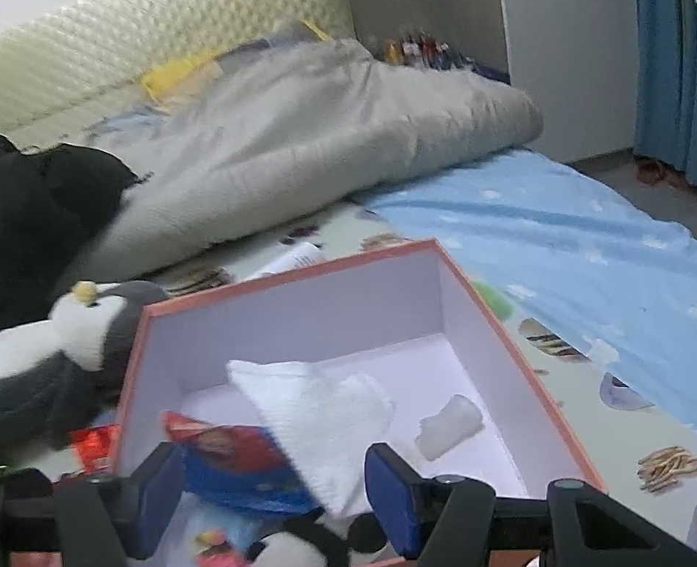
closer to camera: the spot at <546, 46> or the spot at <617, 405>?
the spot at <617, 405>
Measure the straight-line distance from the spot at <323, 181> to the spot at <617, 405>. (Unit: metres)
approximately 0.56 m
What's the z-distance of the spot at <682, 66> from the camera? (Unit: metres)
approximately 1.77 m
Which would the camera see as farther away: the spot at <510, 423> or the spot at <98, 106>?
the spot at <98, 106>
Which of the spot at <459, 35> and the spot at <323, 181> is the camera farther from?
the spot at <459, 35>
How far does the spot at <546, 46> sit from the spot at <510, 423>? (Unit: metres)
approximately 1.80 m
